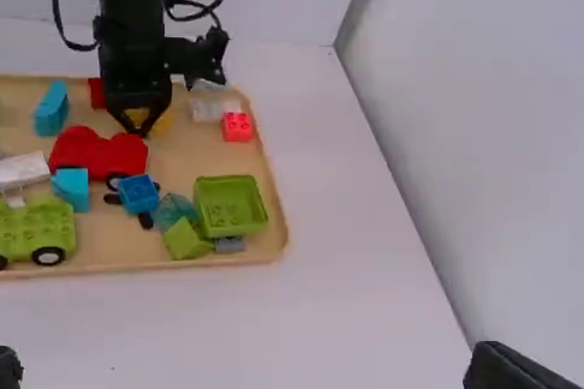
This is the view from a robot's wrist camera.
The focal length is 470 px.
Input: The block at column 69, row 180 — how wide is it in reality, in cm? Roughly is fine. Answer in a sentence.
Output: Edge to edge, the block at column 69, row 180 spans 4 centimeters.
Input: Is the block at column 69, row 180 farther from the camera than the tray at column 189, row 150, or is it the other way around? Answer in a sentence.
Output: Of the pair the block at column 69, row 180 and the tray at column 189, row 150, the one farther out is the tray.
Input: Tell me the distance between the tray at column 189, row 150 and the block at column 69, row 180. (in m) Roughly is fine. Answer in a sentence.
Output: Measured in 3D, the distance from the tray at column 189, row 150 to the block at column 69, row 180 is 0.15 meters.
